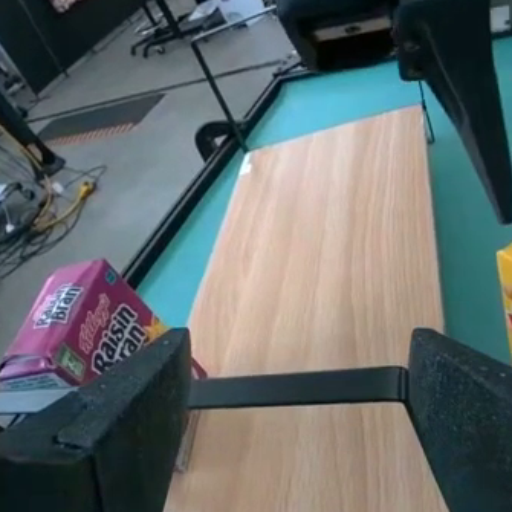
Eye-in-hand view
[INFO] side offset the board at 329,259: Right: 4.4cm.
[INFO] axial distance tip to the board at 329,259: 26.4cm.
